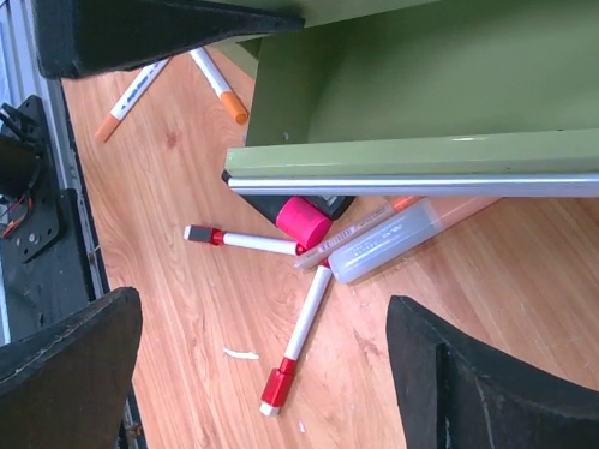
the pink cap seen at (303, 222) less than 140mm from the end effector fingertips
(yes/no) No.
